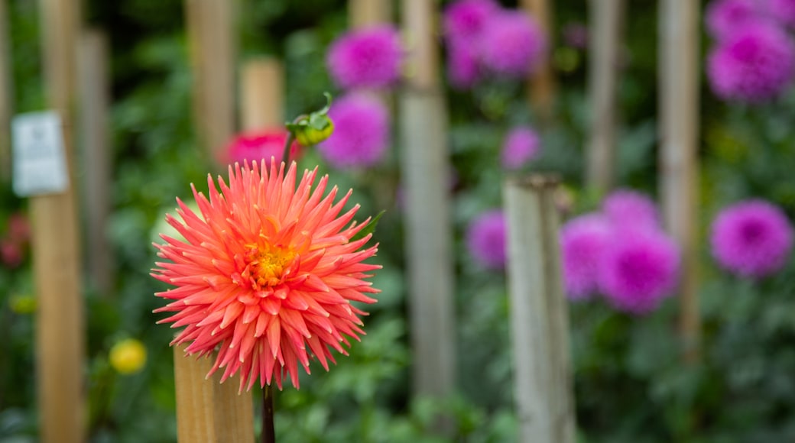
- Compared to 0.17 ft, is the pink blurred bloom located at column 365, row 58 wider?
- Yes.
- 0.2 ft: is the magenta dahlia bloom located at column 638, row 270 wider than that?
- Yes.
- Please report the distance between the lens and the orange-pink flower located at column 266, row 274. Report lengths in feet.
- It's 2.8 ft away.
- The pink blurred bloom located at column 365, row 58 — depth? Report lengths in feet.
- Approximately 5.6 ft.
